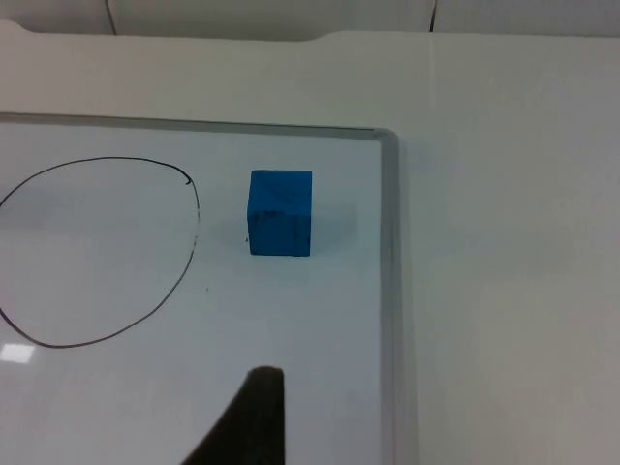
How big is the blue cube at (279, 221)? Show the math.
Actual size ≈ 6.7 cm
Opposite edges: (279, 170), (279, 255)
Size in pixels = 255 − 170 = 85 px
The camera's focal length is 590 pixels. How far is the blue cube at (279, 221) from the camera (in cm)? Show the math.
Depth = focal length × actual size ÷ size in pixels = 590 × 6.7 ÷ 85 = 46.5 cm
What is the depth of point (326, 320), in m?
0.435
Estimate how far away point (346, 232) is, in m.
0.492
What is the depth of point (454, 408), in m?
0.390
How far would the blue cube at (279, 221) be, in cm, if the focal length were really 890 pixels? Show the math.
Depth = focal length × actual size ÷ size in pixels = 890 × 6.7 ÷ 85 = 70.2 cm
